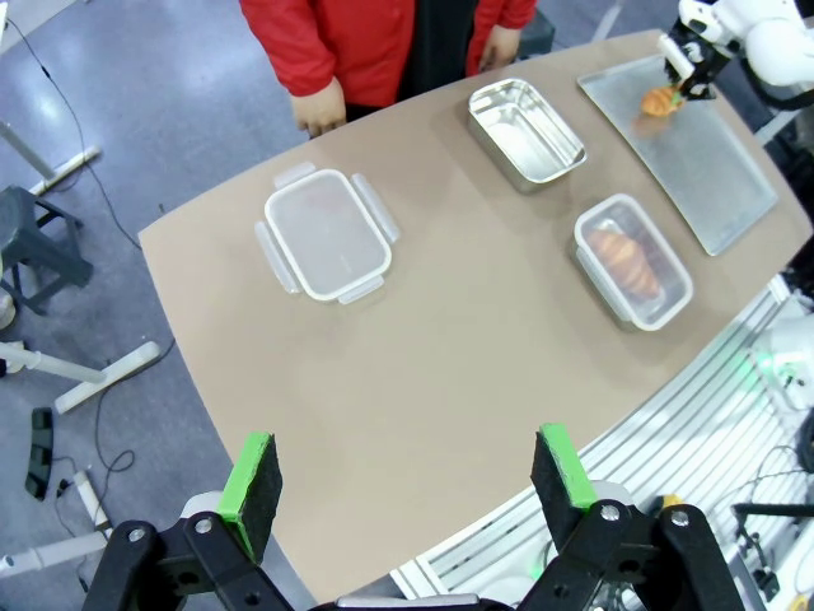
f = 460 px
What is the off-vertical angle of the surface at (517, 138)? 89°
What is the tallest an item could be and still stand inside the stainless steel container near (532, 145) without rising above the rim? 53mm
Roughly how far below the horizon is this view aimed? 73°
